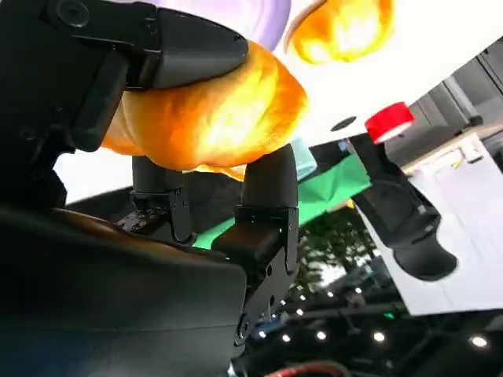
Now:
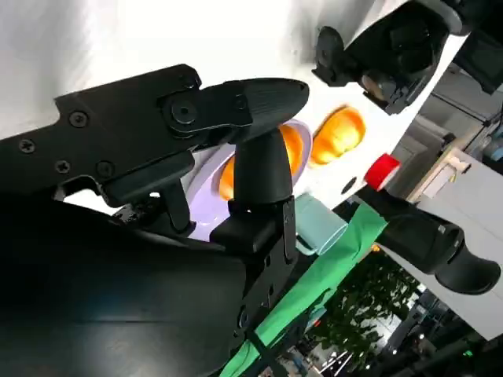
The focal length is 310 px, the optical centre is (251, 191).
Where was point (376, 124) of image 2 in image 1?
[410, 48]
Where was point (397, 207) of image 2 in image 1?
[388, 173]
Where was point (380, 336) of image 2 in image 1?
[322, 279]
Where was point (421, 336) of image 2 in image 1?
[357, 290]
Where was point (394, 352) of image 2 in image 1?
[330, 294]
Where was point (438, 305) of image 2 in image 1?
[383, 271]
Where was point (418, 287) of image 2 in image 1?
[374, 251]
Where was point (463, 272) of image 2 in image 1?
[421, 257]
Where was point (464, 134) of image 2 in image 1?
[493, 123]
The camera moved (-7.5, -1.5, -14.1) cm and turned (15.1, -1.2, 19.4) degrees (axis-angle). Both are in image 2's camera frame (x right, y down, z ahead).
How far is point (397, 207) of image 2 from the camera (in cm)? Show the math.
In image 1: (388, 173)
Lens distortion: small
With the camera's turn undone = (388, 173) rotated by (-15.1, 1.2, -19.4) degrees = (396, 208)
Parallax in x = 396 - 397 = -1 px, too small to triangulate
Depth: about 152.2 cm
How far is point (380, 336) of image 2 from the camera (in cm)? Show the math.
In image 1: (322, 279)
Lens distortion: small
With the camera's turn undone = (322, 279) rotated by (-15.1, 1.2, -19.4) degrees = (380, 341)
Parallax in y = 341 - 336 = 5 px, too small to triangulate
Depth: about 418.7 cm
